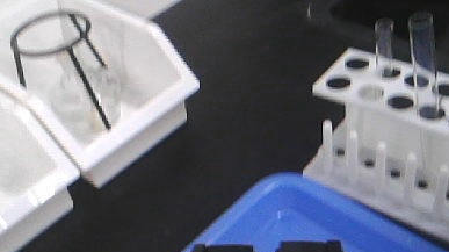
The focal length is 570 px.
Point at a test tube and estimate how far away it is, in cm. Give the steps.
Location: (421, 21)
Edge pixels: (418, 12), (430, 118)
Span in the image = √((430 - 418)² + (118 - 12)²) = 107 px
Actual span ≈ 8.9 cm
Distance = focal length · actual span / span in the image = 570 · 8.9 / 107 = 47.4 cm
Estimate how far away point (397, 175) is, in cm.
51.9
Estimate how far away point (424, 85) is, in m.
0.49
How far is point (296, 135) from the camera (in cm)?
62.0
